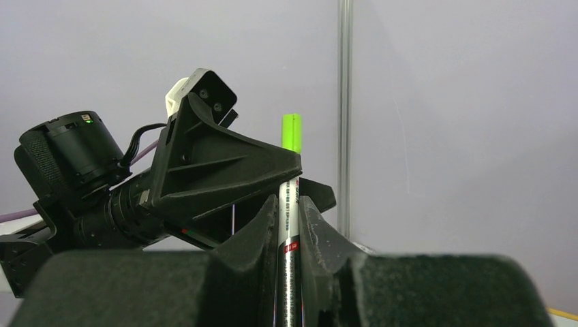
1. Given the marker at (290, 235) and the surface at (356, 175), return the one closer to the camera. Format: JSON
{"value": "marker at (290, 235)"}
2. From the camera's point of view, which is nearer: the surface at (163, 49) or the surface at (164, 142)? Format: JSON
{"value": "surface at (164, 142)"}
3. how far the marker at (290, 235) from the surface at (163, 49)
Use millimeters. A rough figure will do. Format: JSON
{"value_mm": 700}
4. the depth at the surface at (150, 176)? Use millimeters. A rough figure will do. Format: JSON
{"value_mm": 207}
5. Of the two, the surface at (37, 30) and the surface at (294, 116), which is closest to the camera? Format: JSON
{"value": "surface at (294, 116)"}
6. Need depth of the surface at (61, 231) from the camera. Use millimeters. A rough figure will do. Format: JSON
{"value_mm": 233}
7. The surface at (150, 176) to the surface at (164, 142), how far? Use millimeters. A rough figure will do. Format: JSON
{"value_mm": 26}
